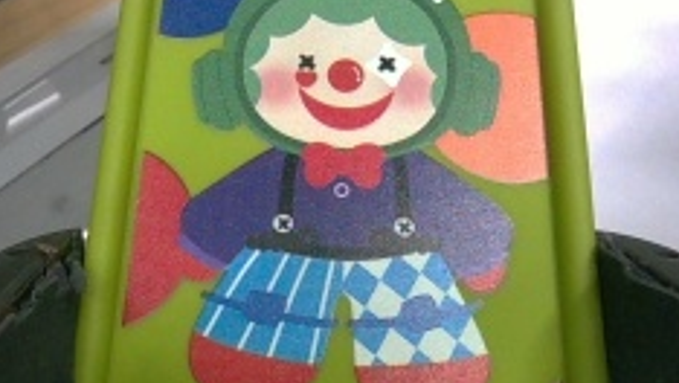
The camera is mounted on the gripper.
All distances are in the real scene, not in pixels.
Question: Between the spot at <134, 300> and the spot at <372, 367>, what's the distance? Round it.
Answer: ~3 cm

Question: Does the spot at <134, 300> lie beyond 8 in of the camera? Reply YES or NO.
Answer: NO

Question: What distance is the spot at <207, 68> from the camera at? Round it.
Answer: ~10 cm

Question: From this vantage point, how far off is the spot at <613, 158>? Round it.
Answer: ~27 cm

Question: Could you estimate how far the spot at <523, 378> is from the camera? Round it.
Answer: ~8 cm

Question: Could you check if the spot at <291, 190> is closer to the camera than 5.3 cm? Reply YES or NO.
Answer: NO

